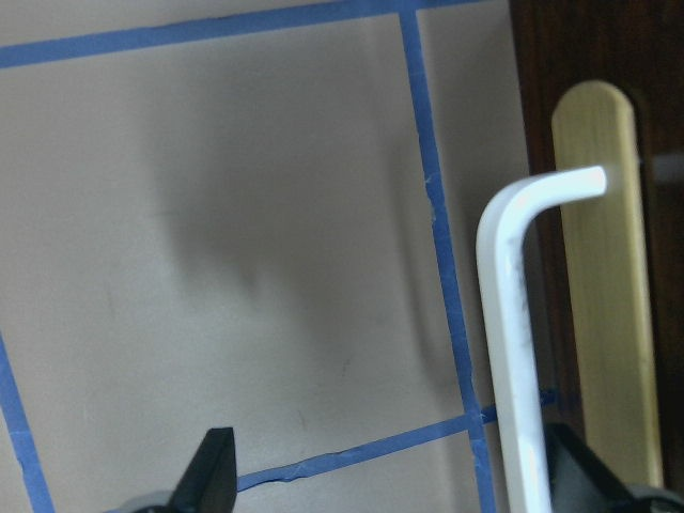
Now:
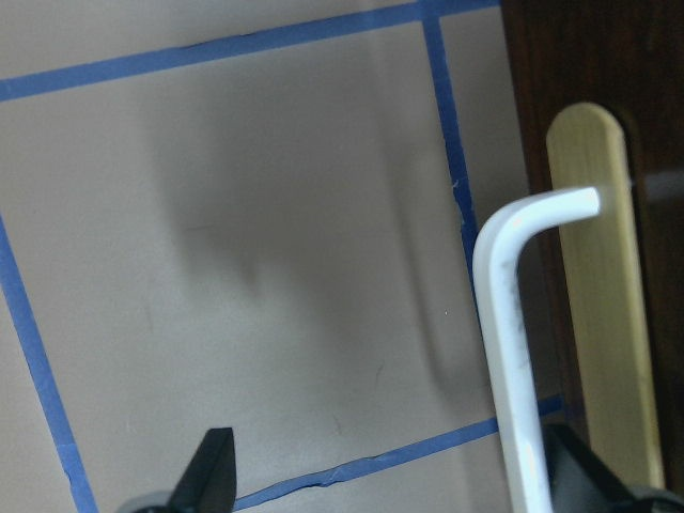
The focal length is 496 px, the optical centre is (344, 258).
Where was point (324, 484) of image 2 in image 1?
[286, 479]
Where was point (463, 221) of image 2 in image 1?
[434, 217]
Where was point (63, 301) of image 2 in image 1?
[22, 284]
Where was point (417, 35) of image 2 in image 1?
[394, 27]
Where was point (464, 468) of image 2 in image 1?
[429, 466]
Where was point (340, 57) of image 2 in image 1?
[315, 46]
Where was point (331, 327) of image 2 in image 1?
[299, 319]
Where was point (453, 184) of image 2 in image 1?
[426, 179]
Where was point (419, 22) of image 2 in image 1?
[396, 15]
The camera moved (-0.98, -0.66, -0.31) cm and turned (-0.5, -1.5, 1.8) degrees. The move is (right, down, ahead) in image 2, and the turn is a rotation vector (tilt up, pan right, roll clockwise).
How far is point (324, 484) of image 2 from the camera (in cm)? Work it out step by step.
In image 1: (286, 479)
Lens distortion: small
With the camera's turn undone = (286, 479) rotated by (0.5, 1.5, -1.8) degrees = (306, 475)
Shift in x = 306 − 324 = -18 px
Pixels from centre = 306 − 344 = -38 px
Depth = (focal length × move right − pixels from centre × move ahead) / shift = (496 × (-0.98) − (-38) × (-0.31)) / (-18) = (-486.08 − 11.78) / (-18) = -497.86 / (-18) = 27.7 cm
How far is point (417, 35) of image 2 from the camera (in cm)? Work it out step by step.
In image 1: (394, 27)
Lens distortion: small
With the camera's turn undone = (394, 27) rotated by (0.5, 1.5, -1.8) degrees = (400, 19)
Shift in x = 400 − 417 = -17 px
Pixels from centre = 400 − 344 = 56 px
Depth = (focal length × move right − pixels from centre × move ahead) / shift = (496 × (-0.98) − 56 × (-0.31)) / (-17) = (-486.08 − (-17.36)) / (-17) = -468.72 / (-17) = 27.6 cm
